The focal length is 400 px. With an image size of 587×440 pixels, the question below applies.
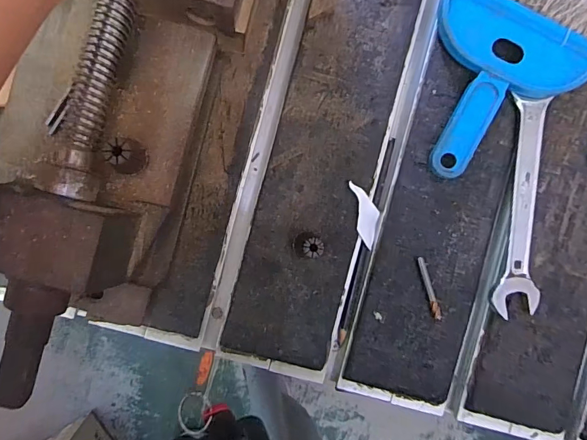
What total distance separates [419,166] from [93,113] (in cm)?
23.5

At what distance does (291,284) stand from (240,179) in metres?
0.090

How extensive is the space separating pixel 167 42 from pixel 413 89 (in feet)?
0.643

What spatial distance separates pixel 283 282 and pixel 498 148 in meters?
0.196

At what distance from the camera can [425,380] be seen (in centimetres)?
32.6

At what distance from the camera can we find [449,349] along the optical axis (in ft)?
1.084

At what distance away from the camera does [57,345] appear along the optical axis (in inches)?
39.06

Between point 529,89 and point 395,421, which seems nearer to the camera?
point 529,89

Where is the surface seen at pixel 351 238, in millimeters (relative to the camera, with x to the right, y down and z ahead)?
(43, 14, 318)

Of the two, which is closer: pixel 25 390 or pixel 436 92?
pixel 25 390

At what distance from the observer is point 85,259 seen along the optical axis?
191mm

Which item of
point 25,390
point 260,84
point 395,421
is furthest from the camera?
point 395,421

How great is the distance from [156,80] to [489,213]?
0.265 meters

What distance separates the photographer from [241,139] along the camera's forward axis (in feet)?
1.001

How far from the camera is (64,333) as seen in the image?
0.993 meters

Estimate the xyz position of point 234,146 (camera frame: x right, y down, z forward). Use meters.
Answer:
(-0.046, -0.056, 0.304)

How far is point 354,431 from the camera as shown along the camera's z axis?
1.117m

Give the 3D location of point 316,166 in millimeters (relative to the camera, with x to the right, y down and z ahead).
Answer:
(17, -41, 313)

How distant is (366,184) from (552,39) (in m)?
0.170

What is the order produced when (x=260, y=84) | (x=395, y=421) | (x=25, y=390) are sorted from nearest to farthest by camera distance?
(x=25, y=390), (x=260, y=84), (x=395, y=421)

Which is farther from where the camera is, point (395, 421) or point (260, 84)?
point (395, 421)

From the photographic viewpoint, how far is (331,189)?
31.5 cm

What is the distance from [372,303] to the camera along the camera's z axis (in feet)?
1.057
